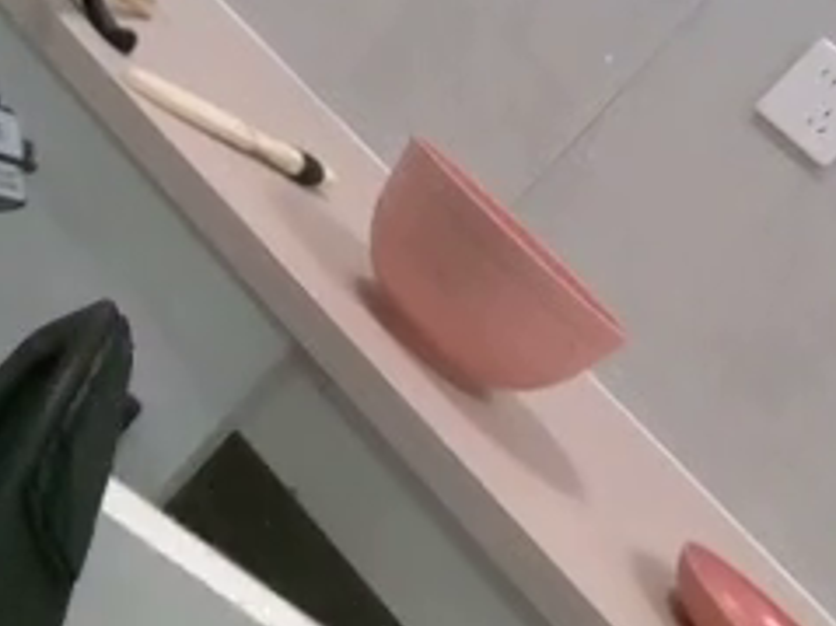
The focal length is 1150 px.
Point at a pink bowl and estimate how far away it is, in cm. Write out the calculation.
Position in the image: (498, 313)
Edge pixels: (379, 197), (562, 380)
Size in the image = sqrt((562 - 379)^2 + (380 - 197)^2) = 259 px
True size ≈ 12.4 cm
Depth = focal length * true size / size in the image = 1150 * 12.4 / 259 = 55.1 cm
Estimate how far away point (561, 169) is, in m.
1.106
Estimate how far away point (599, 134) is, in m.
1.095
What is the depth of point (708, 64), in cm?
105.9
